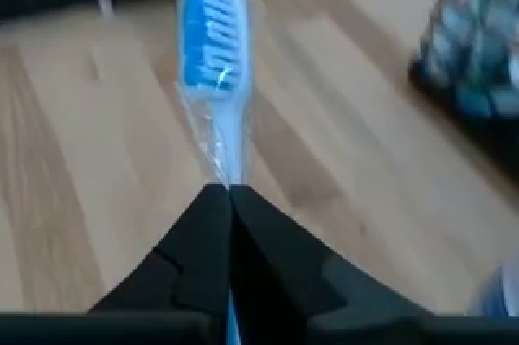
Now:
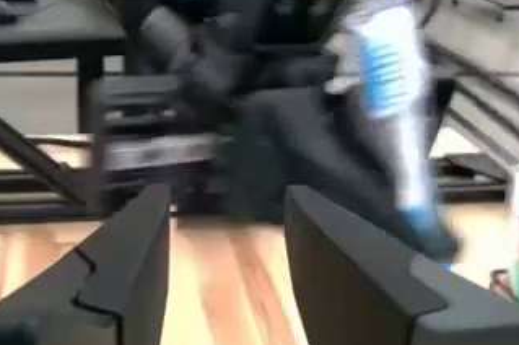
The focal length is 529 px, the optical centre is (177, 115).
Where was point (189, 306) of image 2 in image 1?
[142, 79]
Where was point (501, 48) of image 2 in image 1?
out of view
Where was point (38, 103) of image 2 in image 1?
out of view
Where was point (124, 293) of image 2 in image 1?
on the gripper
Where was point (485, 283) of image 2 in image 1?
out of view
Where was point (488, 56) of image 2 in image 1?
out of view
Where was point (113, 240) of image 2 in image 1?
on the gripper
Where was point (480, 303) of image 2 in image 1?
on the gripper
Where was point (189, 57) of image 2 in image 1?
out of view
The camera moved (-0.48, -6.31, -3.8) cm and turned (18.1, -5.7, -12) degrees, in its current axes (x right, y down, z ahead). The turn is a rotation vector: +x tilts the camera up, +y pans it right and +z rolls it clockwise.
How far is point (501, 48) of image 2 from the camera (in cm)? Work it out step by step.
Same point in image 1: out of view, so can't triangulate
Depth ≈ 393.0 cm
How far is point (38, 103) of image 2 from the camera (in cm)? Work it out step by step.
Same point in image 1: out of view, so can't triangulate
Depth ≈ 249.5 cm
